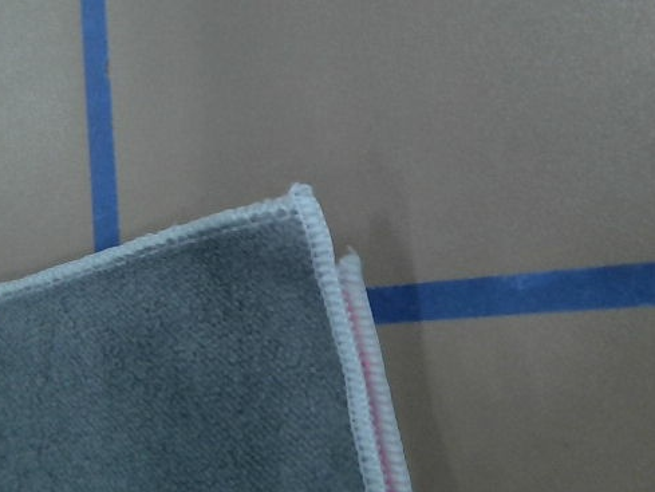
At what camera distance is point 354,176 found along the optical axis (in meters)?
0.173

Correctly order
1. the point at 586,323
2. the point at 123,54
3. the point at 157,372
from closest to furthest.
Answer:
1. the point at 586,323
2. the point at 157,372
3. the point at 123,54

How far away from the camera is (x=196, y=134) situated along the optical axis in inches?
7.53

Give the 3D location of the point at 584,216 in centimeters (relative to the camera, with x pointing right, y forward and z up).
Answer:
(6.3, 15.3, 0.7)

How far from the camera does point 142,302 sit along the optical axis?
0.186 m

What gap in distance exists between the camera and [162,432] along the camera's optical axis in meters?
0.180

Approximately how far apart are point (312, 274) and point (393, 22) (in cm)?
7.3

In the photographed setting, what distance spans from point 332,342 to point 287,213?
0.037 m

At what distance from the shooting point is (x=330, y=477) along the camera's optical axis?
0.538 ft

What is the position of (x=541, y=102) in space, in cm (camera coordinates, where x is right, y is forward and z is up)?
(5.4, 15.9, 3.6)

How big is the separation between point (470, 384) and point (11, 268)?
0.159m

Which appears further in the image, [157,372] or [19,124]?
[19,124]

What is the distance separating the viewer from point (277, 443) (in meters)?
0.169

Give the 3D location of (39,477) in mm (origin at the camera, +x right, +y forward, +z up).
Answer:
(-92, 193, -74)

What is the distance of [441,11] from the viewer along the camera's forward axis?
0.169 m

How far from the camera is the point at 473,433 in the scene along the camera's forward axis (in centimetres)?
15.7

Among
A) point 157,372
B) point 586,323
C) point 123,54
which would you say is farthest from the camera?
point 123,54

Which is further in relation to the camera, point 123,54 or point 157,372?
point 123,54

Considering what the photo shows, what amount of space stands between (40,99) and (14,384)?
9.8 cm

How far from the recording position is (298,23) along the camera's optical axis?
0.183m

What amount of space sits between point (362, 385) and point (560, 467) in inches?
2.02

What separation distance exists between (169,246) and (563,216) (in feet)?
0.359
